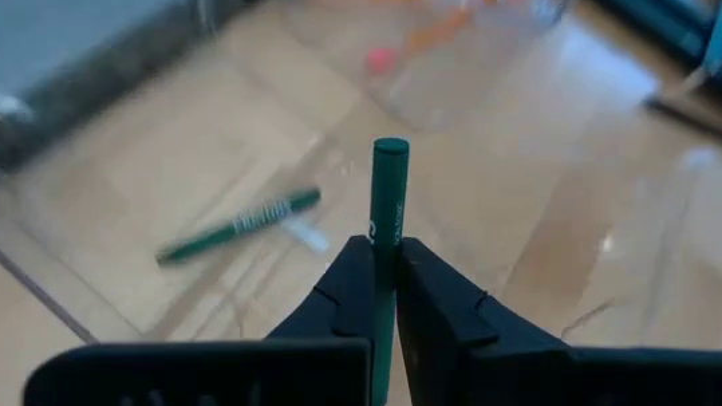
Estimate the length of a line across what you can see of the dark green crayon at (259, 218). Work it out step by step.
Physical size ~ 9.1 cm
Edges: (158, 262), (319, 192)
Size in pixels = sqrt((319 - 158)**2 + (262 - 192)**2) = 176 px
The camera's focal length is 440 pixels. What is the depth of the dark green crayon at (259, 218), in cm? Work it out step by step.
Distance = focal length * physical size / size in pixels = 440 * 9.1 / 176 = 22.8 cm
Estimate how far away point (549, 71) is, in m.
0.356
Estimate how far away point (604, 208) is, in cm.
30.6
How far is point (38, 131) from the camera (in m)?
0.220
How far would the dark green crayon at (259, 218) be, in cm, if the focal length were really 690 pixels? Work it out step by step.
Distance = focal length * physical size / size in pixels = 690 * 9.1 / 176 = 35.7 cm
